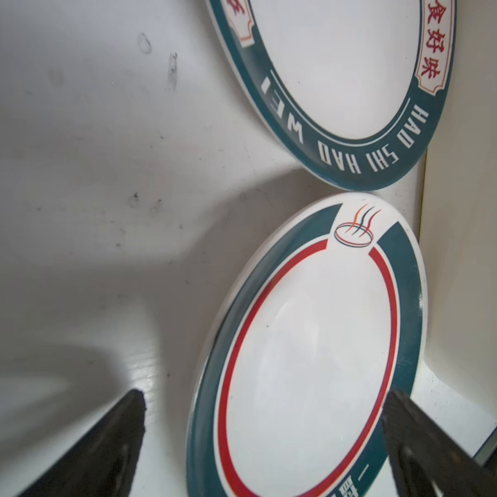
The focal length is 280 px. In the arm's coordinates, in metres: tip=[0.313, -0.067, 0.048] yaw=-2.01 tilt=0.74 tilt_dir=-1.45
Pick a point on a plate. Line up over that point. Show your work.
Plate: at (318, 332)
Spot straight below the gripper: (225, 368)
Offset right in the image ≈ 0.059 m
Offset up in the image ≈ -0.002 m
Image right, in the arm's axes = (cos(yaw), sin(yaw)) = (cos(-2.01), sin(-2.01)) = (-0.425, -0.905)
Image up, in the arm's axes = (-sin(yaw), cos(yaw)) = (0.905, -0.425)
Move = offset right × image right + offset up × image up = 0.059 × (-0.425, -0.905) + (-0.002) × (0.905, -0.425) = (-0.027, -0.053) m
New position = tip + move = (0.313, -0.067) + (-0.027, -0.053) = (0.286, -0.120) m
Length of the move = √((-0.027)² + (-0.053)²) = 0.059 m
Lined up to begin with (within 0.02 m)? 0.059 ≥ 0.02, so no
